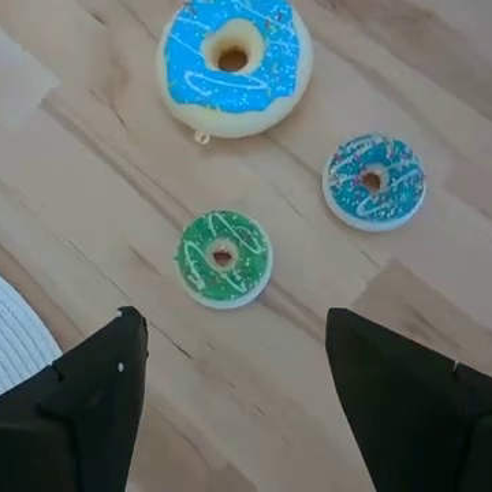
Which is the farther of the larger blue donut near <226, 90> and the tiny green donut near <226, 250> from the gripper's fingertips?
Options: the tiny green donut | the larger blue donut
the larger blue donut
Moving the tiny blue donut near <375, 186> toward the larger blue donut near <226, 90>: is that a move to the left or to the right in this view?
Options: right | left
left
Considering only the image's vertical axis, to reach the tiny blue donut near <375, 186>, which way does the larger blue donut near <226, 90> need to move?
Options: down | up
down
